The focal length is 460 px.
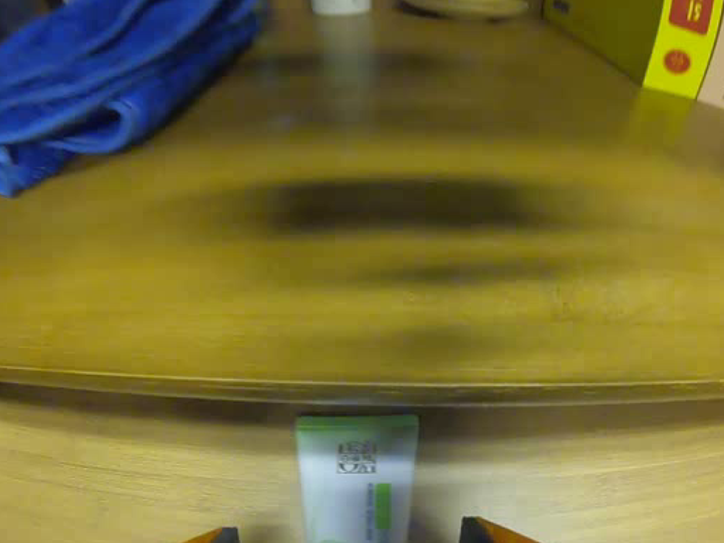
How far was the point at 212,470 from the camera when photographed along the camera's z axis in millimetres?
191

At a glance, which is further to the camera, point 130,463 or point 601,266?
point 130,463

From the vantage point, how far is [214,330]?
122 mm

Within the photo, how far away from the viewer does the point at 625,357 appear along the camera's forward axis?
0.11 m

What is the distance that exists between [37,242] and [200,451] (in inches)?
5.28

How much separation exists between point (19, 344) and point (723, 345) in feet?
0.75

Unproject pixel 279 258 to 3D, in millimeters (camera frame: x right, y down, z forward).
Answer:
(-24, -5, 137)

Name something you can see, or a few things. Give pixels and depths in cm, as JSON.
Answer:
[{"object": "open drawer", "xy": [67, 492], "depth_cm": 18.2}]

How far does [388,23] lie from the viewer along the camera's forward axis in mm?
273

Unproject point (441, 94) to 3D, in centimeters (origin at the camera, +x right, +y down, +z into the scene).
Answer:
(3.6, -9.6, 19.8)

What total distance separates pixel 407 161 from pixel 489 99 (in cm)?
7.0

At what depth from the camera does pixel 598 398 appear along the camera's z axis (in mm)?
111

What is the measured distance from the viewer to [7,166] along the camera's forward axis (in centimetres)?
15.5

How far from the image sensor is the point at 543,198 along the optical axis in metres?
0.15

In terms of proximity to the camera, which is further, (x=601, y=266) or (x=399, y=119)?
(x=399, y=119)

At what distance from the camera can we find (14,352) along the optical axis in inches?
4.75

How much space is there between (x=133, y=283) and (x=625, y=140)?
206mm

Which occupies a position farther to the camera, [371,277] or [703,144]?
[703,144]
